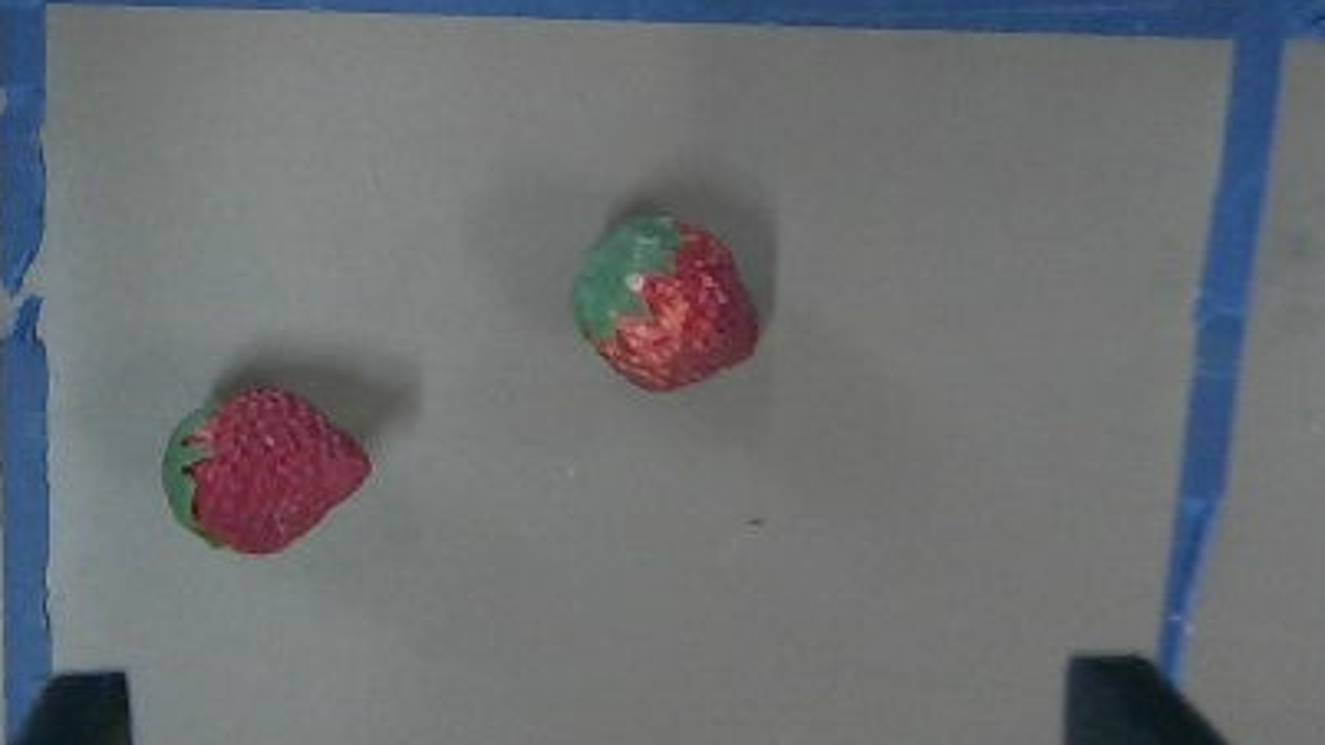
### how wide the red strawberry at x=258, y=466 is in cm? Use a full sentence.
The red strawberry at x=258, y=466 is roughly 3 centimetres across.

